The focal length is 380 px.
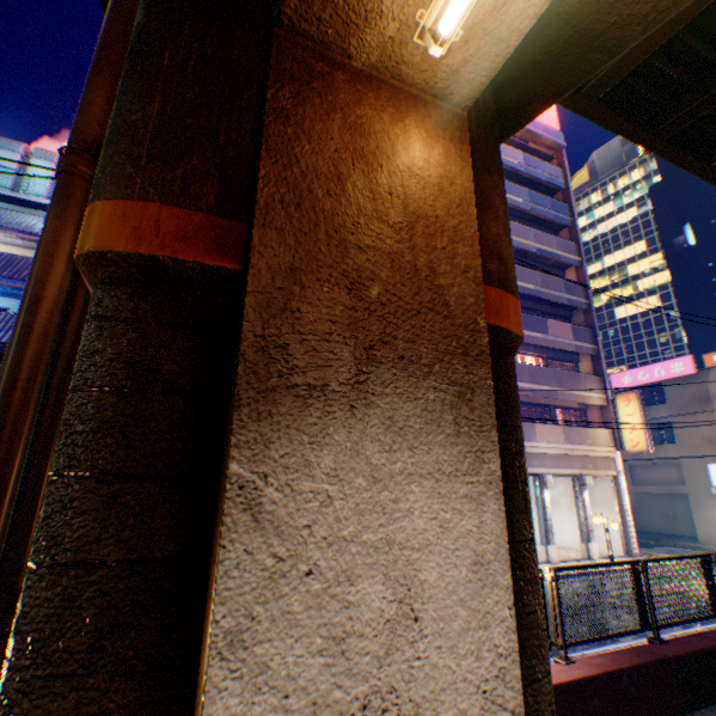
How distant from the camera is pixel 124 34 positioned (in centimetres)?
289

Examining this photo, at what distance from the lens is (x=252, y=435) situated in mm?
1718

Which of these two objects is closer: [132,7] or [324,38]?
[324,38]

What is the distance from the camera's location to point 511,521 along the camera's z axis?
2605 mm

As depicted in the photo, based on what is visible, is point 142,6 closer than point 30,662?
No

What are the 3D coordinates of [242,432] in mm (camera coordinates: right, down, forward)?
(-520, 334, 1705)

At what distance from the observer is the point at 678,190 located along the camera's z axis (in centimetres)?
5679

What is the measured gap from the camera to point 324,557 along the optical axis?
1.69 m

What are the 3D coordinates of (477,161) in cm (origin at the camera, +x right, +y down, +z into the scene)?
(107, -176, 349)

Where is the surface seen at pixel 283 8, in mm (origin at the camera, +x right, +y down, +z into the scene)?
(-458, -2153, 2405)

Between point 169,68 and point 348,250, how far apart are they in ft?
5.72

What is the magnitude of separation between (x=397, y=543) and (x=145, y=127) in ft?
9.15

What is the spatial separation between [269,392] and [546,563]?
21561 millimetres

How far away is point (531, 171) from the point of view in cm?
2683

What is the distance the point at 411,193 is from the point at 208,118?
54.9 inches

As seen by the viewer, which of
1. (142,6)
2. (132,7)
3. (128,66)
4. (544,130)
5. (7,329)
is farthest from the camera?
(544,130)

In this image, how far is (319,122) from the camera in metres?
2.42

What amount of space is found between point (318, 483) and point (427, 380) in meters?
0.85

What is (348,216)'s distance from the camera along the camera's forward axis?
230cm

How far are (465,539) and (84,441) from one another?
1.97m

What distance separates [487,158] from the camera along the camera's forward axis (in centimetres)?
358

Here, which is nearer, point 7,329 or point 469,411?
point 469,411

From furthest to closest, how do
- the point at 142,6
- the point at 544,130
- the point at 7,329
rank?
the point at 544,130
the point at 7,329
the point at 142,6
